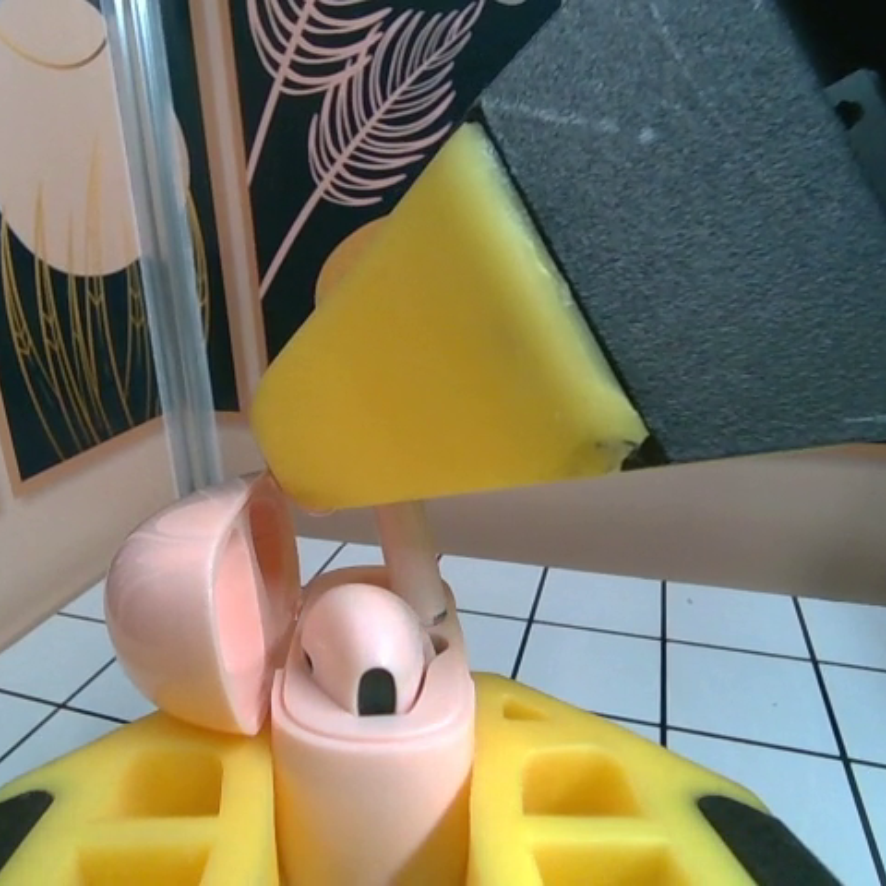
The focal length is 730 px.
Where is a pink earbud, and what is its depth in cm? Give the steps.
Location: (364, 641)
Opposite edges: (301, 624), (423, 673)
Span in pixels = sqrt((423 - 301)^2 + (673 - 624)^2) = 131 px
Physical span: about 1.3 cm
Distance from the camera = focal length * physical span / span in pixels = 730 * 1.3 / 131 = 7.2 cm
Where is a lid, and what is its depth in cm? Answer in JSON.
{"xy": [205, 582], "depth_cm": 6.7}
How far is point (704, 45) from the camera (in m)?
0.063
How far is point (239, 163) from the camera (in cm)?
73.5
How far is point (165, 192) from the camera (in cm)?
75.6
